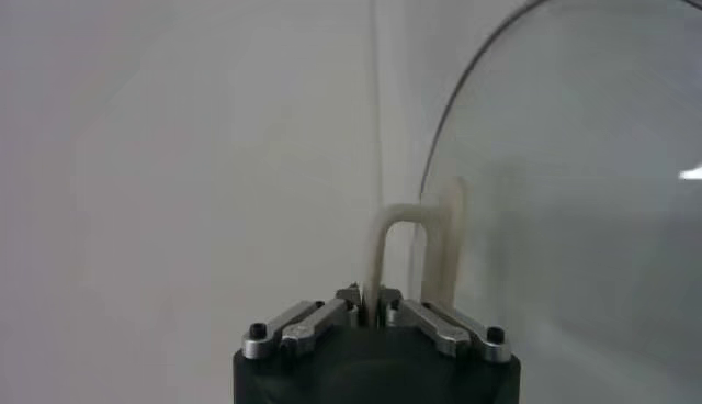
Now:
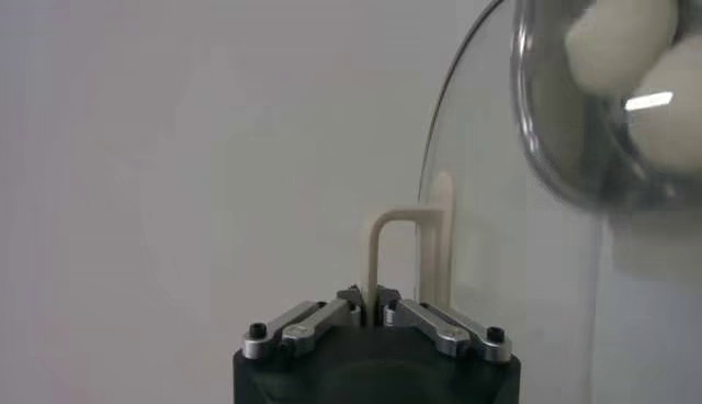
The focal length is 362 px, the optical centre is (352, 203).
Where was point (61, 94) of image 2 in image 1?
out of view
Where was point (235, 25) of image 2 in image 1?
out of view
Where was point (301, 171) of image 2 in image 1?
[59, 36]
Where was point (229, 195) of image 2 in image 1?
out of view
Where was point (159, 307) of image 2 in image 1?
out of view
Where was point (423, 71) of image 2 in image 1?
out of view
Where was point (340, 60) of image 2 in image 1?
out of view
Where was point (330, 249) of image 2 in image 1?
[104, 119]
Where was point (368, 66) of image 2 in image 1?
out of view
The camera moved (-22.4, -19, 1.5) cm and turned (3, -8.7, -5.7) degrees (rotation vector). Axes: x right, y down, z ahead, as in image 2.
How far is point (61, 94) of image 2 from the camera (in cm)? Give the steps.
Match in image 1: out of view, so can't triangulate
Depth by eye ~ 57.6 cm
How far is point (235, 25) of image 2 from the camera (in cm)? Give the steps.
Match in image 1: out of view, so can't triangulate
Depth by eye ~ 54.8 cm
